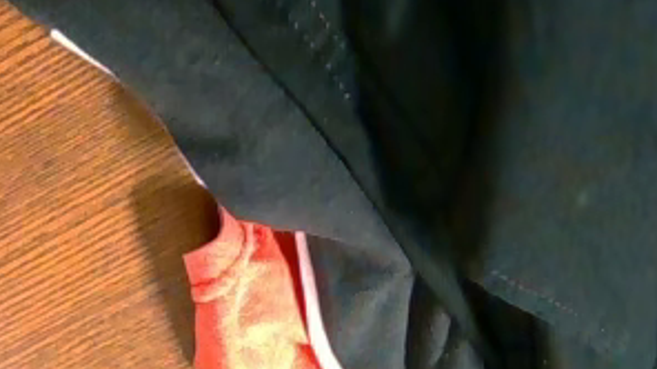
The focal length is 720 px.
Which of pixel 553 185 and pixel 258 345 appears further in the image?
pixel 258 345

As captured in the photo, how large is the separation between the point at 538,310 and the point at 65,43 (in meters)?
0.135

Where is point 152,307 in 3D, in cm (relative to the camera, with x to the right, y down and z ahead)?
(-5.4, 3.8, 21.3)

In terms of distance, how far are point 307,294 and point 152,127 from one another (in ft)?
0.216

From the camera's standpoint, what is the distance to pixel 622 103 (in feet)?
0.595

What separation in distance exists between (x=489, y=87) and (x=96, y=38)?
9.1 centimetres

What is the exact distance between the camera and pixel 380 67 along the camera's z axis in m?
0.179

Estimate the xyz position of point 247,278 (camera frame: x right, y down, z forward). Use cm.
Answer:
(-2.4, 2.8, 20.7)

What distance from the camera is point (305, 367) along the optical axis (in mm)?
229

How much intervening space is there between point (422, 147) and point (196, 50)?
0.061 meters

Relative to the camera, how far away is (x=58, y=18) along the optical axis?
0.169m

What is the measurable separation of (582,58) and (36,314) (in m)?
0.158

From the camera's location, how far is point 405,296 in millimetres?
212

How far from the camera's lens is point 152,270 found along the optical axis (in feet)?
0.685

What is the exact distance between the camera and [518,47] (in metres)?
0.163

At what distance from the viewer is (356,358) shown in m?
0.218

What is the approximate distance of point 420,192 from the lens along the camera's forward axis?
7.58 inches

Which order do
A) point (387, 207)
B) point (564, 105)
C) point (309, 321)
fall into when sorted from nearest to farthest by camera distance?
point (564, 105) < point (387, 207) < point (309, 321)

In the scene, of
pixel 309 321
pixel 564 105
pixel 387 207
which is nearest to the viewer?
pixel 564 105

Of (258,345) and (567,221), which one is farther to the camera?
(258,345)

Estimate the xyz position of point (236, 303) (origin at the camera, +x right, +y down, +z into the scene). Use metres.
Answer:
(-0.027, 0.035, 0.208)

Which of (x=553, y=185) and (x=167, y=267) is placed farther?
(x=167, y=267)
